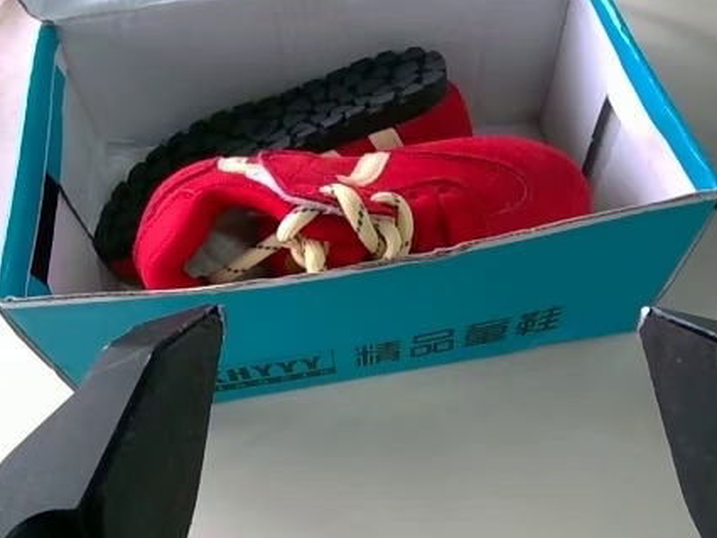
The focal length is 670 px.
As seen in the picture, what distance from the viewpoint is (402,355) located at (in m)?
0.236

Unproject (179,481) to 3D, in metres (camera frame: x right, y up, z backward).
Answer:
(-0.022, -0.026, -0.081)

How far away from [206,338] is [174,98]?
20.7 centimetres

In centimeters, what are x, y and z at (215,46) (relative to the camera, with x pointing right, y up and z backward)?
(-5.6, 8.8, -26.6)

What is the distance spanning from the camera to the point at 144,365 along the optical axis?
0.248ft

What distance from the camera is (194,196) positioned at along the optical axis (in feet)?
0.705

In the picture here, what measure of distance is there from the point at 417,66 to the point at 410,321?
106 millimetres

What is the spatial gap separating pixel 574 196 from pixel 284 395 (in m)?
0.127

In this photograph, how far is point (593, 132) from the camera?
25.9 cm

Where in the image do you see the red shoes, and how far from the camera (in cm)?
[345, 199], 19.7 cm

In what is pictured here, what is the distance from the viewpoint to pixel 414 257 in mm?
188

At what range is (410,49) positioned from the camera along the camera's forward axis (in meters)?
0.271

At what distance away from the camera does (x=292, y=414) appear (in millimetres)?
242

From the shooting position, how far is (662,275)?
215mm

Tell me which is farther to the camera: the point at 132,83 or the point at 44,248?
the point at 132,83

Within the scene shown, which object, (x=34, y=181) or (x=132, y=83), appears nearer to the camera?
(x=34, y=181)

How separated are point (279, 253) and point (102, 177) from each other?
0.353 feet
